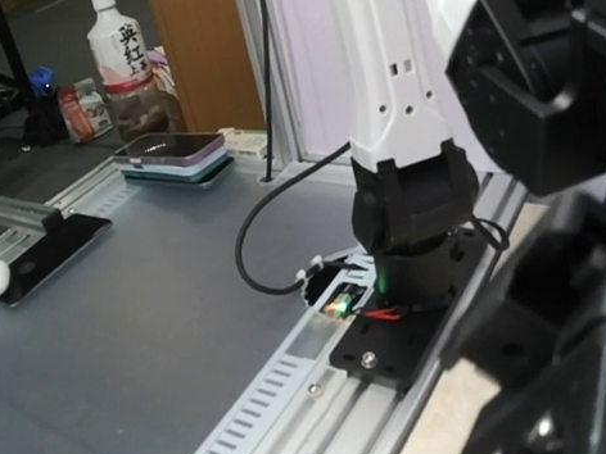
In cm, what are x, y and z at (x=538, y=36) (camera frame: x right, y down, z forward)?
(8.6, -6.8, 22.5)

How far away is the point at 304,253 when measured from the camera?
644mm

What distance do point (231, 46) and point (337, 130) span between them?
0.852 m

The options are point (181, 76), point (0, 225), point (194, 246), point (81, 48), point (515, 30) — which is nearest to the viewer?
point (515, 30)

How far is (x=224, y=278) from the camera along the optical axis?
63.1cm

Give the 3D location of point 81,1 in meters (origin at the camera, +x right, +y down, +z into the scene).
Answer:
(-1.807, -1.840, 5.004)

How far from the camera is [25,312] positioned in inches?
25.33

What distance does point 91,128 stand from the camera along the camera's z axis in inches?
114.87

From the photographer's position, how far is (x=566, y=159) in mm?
220

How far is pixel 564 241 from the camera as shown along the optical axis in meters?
0.128

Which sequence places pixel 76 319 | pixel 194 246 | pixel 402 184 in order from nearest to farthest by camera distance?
pixel 402 184 < pixel 76 319 < pixel 194 246

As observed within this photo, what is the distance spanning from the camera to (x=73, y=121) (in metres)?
2.907

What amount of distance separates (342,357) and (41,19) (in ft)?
16.755

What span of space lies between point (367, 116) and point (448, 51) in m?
0.171

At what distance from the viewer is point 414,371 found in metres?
0.476

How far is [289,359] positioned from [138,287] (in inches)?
7.96

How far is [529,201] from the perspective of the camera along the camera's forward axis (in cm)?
64.6

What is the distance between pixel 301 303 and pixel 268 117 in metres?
0.250

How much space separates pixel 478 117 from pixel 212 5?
1.353 m

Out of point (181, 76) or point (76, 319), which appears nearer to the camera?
point (76, 319)

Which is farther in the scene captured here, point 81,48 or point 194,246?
point 81,48

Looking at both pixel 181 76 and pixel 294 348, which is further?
pixel 181 76

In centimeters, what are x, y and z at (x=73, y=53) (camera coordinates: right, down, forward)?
(-139.3, -105.7, 376.8)
